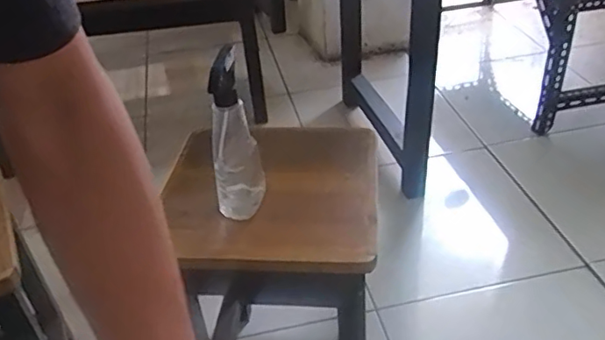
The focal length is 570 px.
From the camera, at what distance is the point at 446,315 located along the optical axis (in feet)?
4.34

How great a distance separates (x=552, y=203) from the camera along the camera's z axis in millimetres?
1390

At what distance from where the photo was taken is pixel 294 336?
114.4 cm

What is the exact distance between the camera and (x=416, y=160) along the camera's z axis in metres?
1.43

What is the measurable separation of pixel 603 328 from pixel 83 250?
1140mm

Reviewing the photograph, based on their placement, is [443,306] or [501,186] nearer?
[443,306]

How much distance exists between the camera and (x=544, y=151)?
1574 mm

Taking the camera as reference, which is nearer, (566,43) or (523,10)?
(566,43)

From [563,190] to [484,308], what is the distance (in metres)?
0.38

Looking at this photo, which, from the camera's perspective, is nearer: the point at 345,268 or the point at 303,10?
the point at 345,268

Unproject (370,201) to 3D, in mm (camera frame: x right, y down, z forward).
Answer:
(95, 44, 795)

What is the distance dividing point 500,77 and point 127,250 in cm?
238.7

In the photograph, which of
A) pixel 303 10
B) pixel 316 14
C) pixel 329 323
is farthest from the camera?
pixel 303 10

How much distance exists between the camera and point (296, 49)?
7.199 feet

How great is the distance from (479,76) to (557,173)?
0.99 metres

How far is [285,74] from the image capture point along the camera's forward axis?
2061mm

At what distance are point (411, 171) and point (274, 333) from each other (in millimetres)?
551

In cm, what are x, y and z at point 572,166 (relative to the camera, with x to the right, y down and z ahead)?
(72.4, -0.8, 152.1)

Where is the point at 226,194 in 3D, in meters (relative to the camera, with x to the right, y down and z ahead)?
(-0.101, 0.032, 0.757)

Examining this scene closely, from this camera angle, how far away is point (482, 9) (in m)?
2.26

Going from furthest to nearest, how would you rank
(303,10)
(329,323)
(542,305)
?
1. (303,10)
2. (542,305)
3. (329,323)

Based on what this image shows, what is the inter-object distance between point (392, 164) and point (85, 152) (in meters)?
1.23

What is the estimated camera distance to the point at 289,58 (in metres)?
2.15
